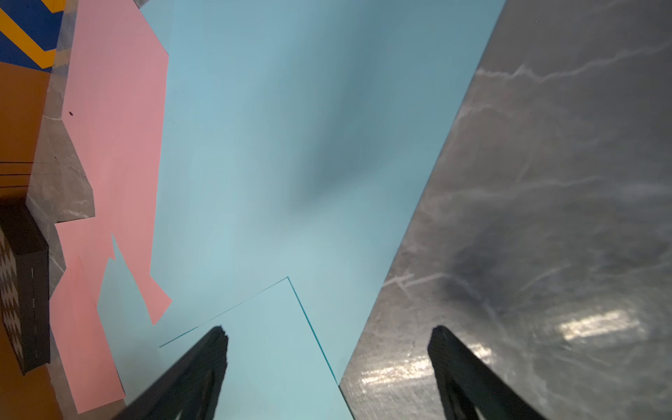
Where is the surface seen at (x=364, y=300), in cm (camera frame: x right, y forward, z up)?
(2.0, 13.1, -4.9)

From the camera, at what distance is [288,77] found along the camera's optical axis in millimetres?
138

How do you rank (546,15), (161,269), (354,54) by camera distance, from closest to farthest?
1. (546,15)
2. (354,54)
3. (161,269)

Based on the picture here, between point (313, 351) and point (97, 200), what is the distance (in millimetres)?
327

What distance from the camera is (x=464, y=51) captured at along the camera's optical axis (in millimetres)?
96

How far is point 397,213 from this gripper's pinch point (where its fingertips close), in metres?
0.061

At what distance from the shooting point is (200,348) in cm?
8.0

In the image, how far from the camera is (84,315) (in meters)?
0.374

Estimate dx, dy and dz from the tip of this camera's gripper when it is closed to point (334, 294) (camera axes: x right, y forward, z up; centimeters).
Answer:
(0.3, 4.5, 0.1)

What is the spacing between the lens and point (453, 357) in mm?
78

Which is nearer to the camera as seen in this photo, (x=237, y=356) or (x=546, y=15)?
(x=546, y=15)

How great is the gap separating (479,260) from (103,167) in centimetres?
37.6

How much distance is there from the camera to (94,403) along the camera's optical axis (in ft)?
1.322

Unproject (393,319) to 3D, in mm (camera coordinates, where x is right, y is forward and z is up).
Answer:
(34, 124, -56)

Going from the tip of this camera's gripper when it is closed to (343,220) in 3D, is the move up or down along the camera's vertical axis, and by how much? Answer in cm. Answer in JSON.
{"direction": "up", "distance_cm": 4.3}

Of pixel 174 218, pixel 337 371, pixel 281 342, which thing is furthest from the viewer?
pixel 174 218

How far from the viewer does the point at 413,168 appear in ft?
0.363

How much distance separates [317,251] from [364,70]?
9.5 cm

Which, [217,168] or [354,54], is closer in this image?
[354,54]

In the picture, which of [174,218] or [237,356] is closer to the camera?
[237,356]

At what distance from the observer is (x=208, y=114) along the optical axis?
17.5 centimetres

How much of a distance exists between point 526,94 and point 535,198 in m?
0.037

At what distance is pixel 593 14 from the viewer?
0.078 meters

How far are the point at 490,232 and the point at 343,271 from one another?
74 millimetres

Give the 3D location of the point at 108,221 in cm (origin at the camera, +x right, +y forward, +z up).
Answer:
(-26.6, 28.4, -1.9)

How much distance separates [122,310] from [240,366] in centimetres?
21.3

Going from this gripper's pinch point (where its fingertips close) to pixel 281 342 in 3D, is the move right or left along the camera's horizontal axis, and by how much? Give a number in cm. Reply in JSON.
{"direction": "left", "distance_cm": 3.4}
